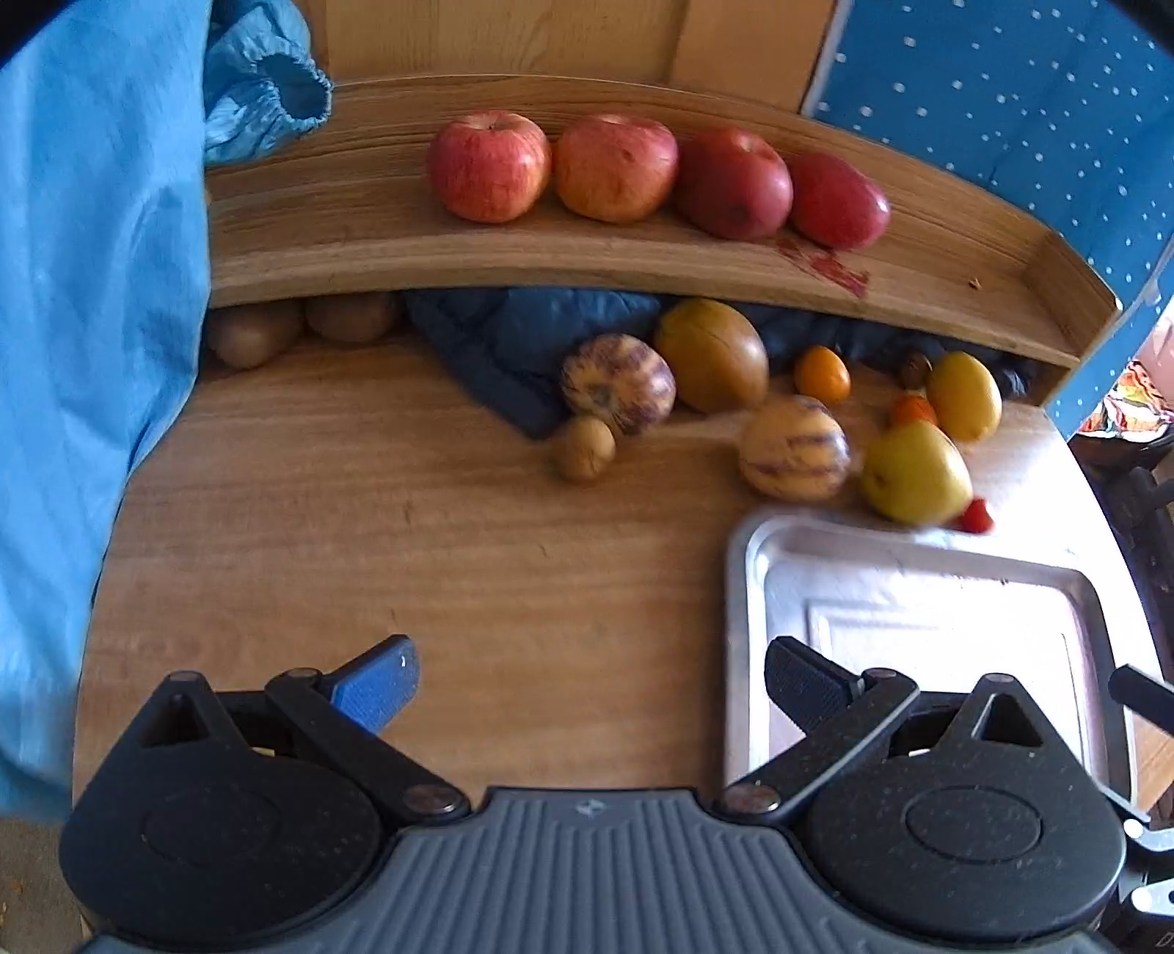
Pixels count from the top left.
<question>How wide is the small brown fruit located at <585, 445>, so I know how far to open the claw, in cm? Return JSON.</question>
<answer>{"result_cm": 2.7}</answer>
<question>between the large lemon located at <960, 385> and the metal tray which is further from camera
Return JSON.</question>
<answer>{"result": "large lemon"}</answer>
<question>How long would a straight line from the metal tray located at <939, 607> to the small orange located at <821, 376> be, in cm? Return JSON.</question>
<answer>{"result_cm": 14.8}</answer>
